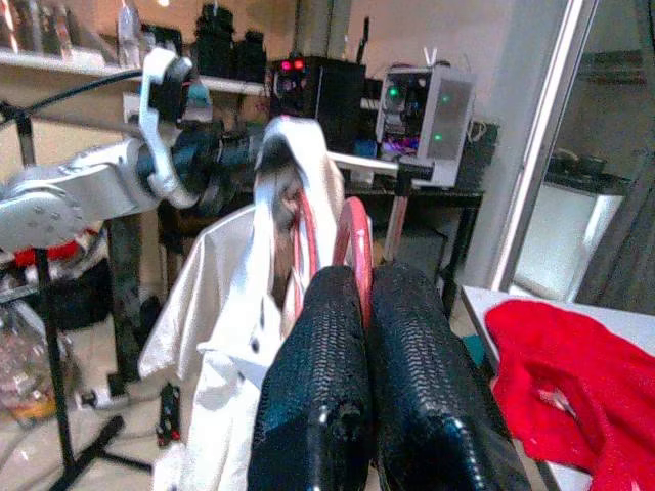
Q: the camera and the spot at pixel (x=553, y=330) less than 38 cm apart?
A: No.
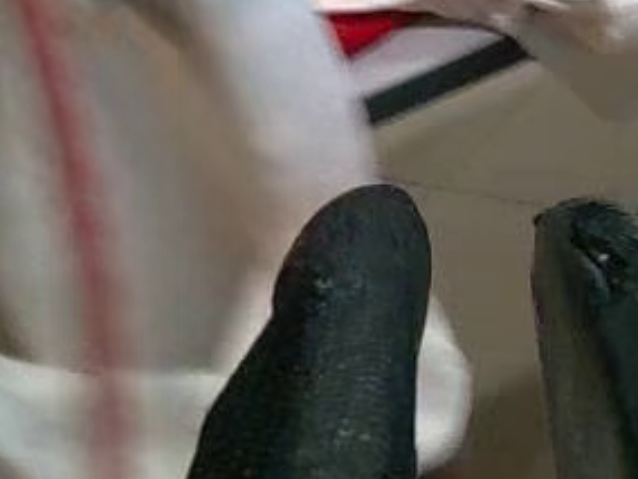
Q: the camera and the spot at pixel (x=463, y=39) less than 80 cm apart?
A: Yes.
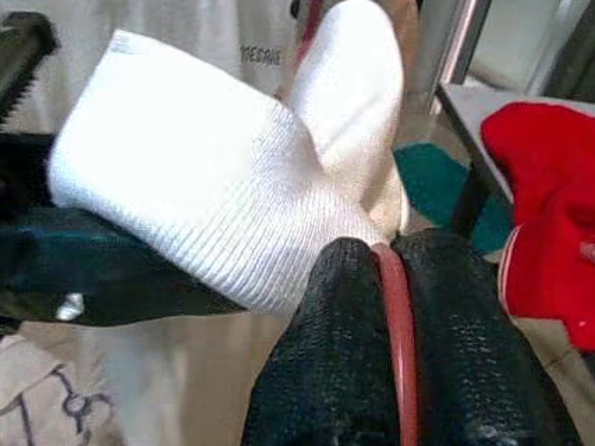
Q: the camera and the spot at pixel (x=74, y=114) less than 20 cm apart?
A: Yes.
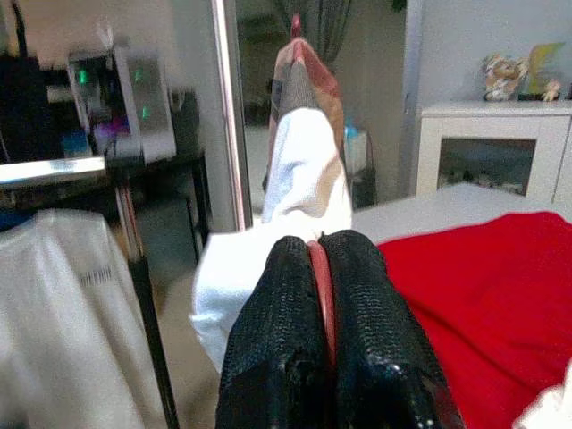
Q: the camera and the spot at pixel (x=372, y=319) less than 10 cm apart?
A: Yes.
